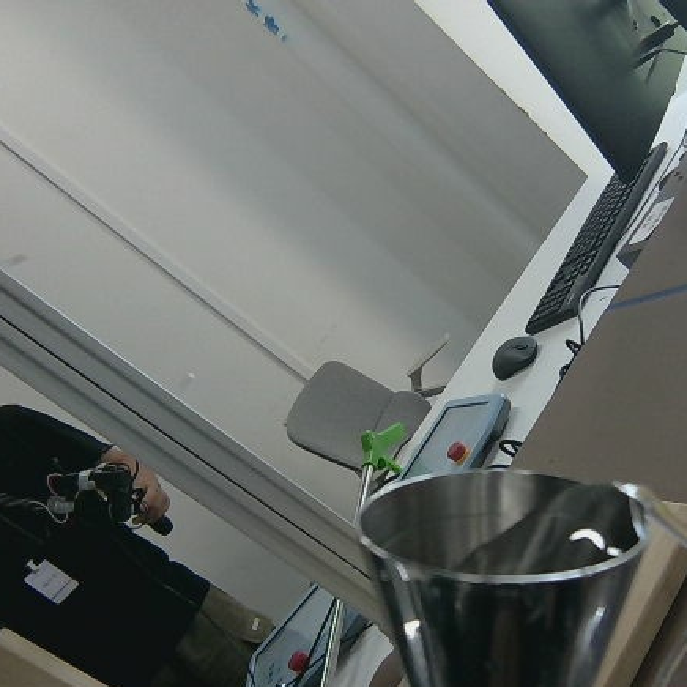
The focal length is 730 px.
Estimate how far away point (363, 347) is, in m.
2.73
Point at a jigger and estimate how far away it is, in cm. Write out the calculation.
Location: (503, 642)
Edges: (386, 612), (618, 612)
Size in the image = 618 - 386 = 232 px
Physical size ≈ 5.7 cm
Depth = focal length · physical size / size in the image = 730 · 5.7 / 232 = 17.9 cm
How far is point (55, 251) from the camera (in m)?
2.35
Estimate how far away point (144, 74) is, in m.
2.50
